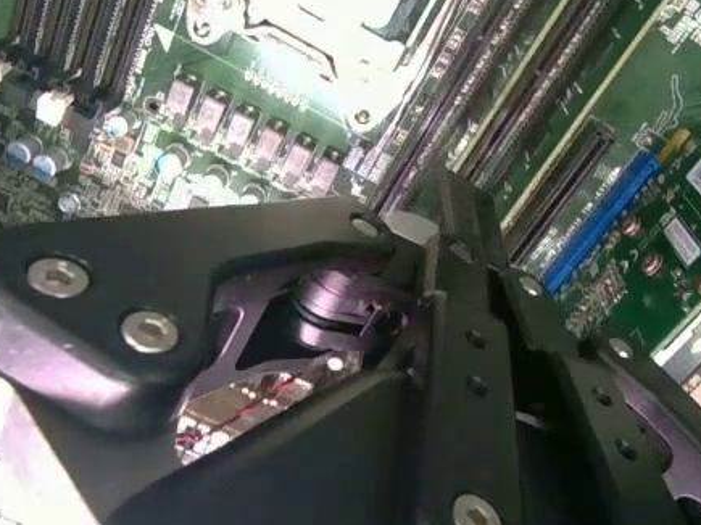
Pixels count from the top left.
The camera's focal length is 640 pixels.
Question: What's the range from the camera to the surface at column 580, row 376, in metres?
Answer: Close to 0.098 m.

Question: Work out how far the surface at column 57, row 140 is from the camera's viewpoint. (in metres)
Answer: Depth: 0.228 m.

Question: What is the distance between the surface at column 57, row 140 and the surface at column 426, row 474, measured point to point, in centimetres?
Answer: It's about 20.4 cm.

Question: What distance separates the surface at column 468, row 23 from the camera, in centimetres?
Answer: Maybe 18.5 cm.

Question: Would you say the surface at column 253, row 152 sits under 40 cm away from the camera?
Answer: yes

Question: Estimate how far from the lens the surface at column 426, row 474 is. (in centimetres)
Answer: About 6.8 cm from the camera.

